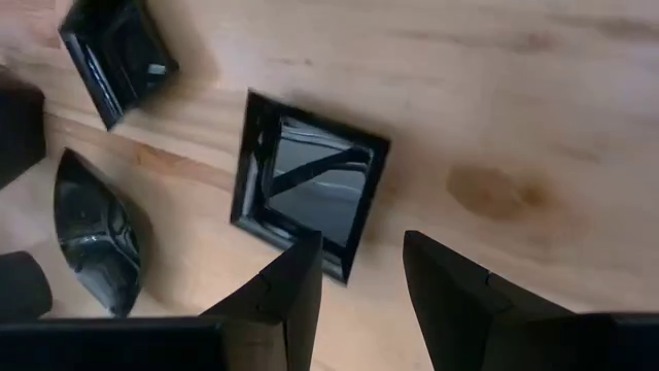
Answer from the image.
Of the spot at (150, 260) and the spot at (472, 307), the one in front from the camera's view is the spot at (472, 307).
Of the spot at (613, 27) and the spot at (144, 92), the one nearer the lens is the spot at (613, 27).
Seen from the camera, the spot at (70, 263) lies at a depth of 211mm.
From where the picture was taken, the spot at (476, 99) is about 114mm away.
